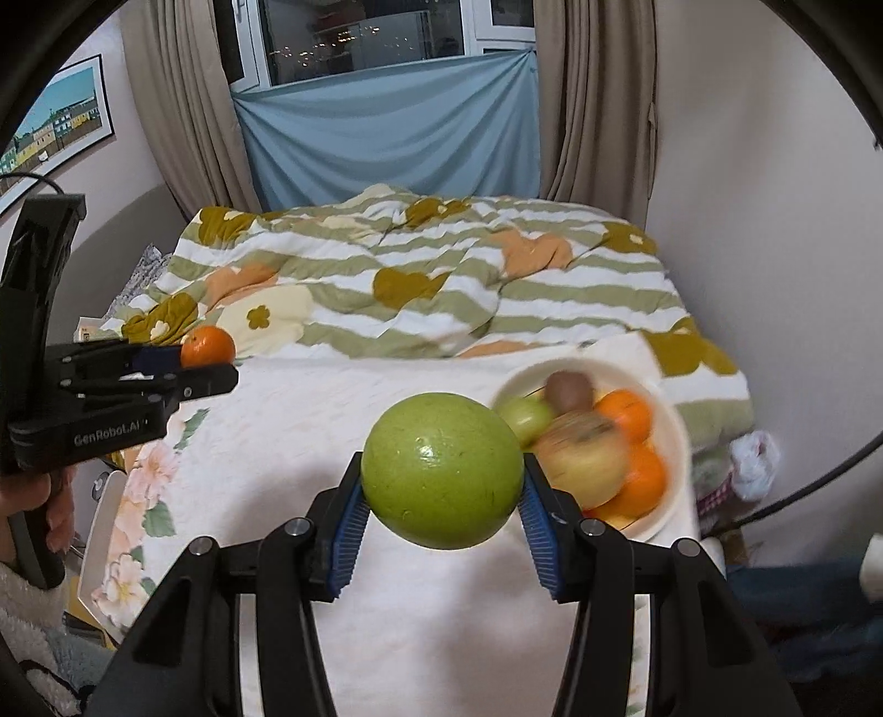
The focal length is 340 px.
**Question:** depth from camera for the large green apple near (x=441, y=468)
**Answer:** About 9.1 centimeters.

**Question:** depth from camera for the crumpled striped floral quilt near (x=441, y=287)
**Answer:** About 72.0 centimeters.

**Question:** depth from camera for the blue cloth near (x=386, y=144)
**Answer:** About 119.0 centimeters.

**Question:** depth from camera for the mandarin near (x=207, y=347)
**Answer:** About 16.3 centimeters.

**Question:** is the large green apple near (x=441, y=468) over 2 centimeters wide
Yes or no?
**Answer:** Yes.

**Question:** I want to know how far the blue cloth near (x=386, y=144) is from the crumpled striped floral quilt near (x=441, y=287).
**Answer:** Approximately 96.1 centimeters.

